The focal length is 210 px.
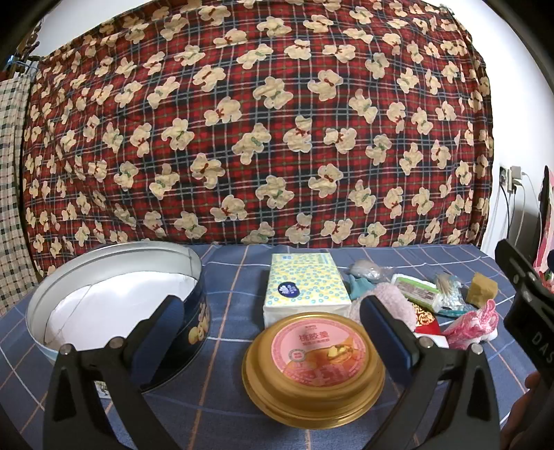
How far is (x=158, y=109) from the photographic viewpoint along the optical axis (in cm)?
34.7

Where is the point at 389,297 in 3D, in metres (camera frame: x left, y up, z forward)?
(-0.128, -0.065, 0.197)

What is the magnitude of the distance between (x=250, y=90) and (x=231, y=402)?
0.48m

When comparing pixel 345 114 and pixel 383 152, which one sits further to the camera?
pixel 383 152

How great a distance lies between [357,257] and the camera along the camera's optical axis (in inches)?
16.72

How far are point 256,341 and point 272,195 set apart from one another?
0.32 m

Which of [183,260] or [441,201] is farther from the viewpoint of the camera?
[441,201]

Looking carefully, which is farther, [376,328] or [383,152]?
[383,152]

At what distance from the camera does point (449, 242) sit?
0.48 metres

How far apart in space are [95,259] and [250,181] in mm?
341

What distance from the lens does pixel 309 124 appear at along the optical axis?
0.38 meters

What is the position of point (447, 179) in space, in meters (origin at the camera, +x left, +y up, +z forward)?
(-0.477, 0.155, 0.410)

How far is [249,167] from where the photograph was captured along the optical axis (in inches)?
16.00

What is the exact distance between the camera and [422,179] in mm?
425

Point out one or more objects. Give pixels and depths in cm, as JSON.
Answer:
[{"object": "red pouch", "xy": [425, 320], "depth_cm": 18.9}, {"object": "pink fluffy cloth", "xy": [391, 297], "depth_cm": 19.5}, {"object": "gold tin", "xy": [313, 372], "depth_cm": 12.3}]

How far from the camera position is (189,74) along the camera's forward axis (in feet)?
1.09

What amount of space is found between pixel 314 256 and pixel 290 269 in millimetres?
52

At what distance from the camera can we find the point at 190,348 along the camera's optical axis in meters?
0.18
